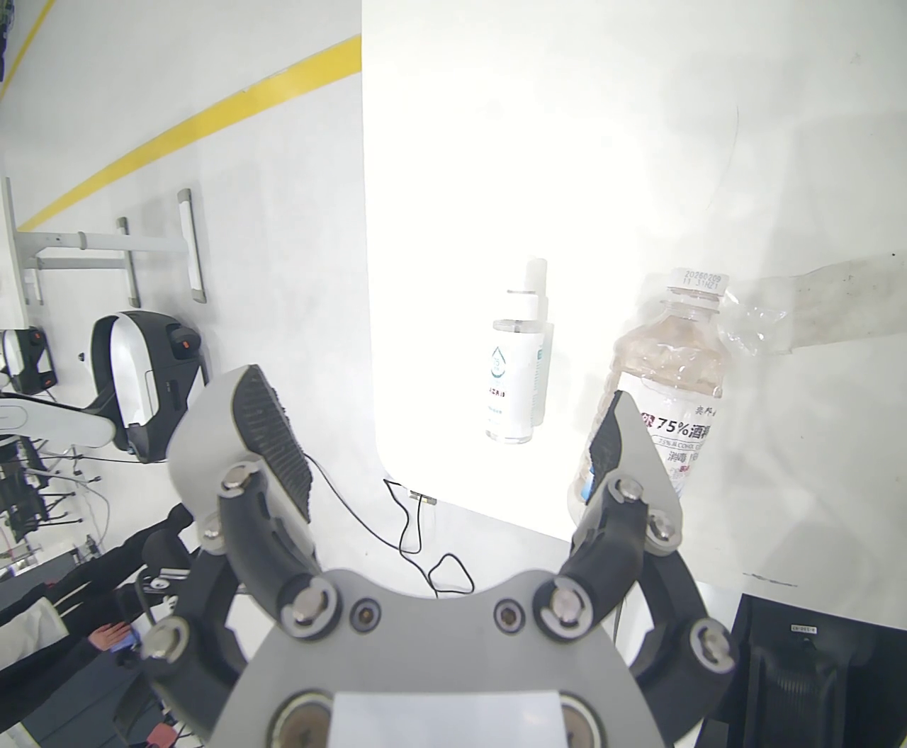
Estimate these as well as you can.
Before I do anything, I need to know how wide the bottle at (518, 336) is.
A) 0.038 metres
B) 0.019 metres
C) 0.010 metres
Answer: A) 0.038 metres
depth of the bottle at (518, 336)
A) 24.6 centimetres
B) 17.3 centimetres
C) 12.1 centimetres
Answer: A) 24.6 centimetres
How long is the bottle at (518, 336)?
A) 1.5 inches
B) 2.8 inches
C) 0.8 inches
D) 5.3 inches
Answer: D) 5.3 inches
